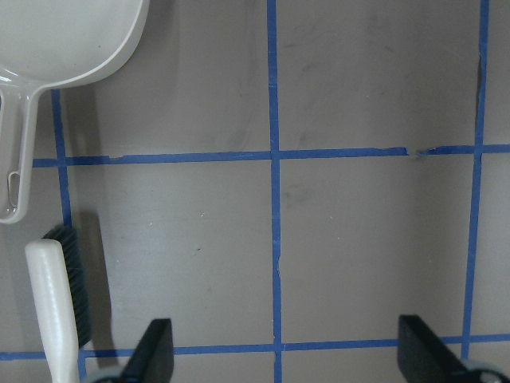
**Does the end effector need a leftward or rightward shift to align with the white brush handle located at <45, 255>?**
Left.

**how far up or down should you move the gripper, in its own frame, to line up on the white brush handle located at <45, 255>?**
3.1 cm down.

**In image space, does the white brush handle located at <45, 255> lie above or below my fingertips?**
Above.

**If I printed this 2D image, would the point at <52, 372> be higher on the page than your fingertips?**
No.

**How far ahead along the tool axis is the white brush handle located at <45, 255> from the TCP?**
22.0 cm.

